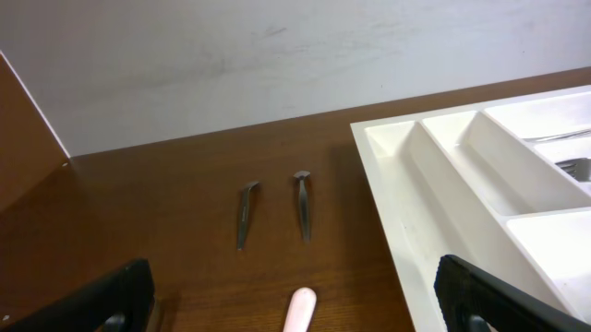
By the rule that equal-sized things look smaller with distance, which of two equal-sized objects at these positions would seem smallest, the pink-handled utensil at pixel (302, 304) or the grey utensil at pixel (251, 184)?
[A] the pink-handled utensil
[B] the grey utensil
B
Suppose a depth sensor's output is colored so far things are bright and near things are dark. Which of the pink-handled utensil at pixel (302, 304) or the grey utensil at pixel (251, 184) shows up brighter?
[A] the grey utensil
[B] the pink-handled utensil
A
